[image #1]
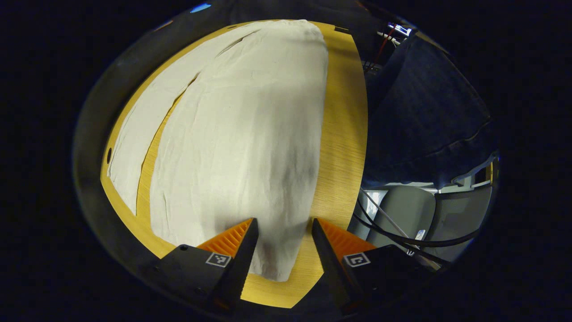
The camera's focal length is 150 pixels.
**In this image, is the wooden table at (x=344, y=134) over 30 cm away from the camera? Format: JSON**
{"result": false}

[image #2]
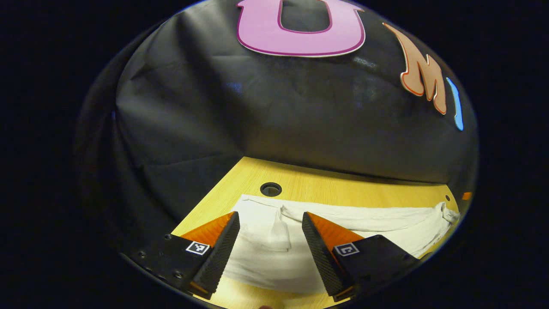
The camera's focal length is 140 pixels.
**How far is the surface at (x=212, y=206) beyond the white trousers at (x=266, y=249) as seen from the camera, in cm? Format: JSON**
{"result_cm": 7.9}

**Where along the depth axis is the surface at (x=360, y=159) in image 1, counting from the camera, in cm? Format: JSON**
{"result_cm": 15.5}

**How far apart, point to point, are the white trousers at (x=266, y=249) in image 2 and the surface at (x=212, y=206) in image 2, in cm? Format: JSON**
{"result_cm": 15.3}

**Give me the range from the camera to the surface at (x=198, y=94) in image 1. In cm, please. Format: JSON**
{"result_cm": 18.0}

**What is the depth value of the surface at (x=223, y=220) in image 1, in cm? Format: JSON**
{"result_cm": 13.7}

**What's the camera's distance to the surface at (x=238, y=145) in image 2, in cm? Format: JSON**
{"result_cm": 37.1}

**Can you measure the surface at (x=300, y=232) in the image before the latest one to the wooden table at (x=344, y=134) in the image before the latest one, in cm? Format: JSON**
{"result_cm": 13.9}

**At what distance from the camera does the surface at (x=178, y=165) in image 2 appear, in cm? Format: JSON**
{"result_cm": 34.0}

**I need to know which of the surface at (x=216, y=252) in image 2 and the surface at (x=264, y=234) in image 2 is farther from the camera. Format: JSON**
{"result": "surface at (x=264, y=234) in image 2"}

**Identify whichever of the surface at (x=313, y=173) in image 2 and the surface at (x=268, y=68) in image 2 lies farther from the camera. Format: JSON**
{"result": "surface at (x=313, y=173) in image 2"}

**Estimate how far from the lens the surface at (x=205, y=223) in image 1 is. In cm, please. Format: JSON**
{"result_cm": 13.5}

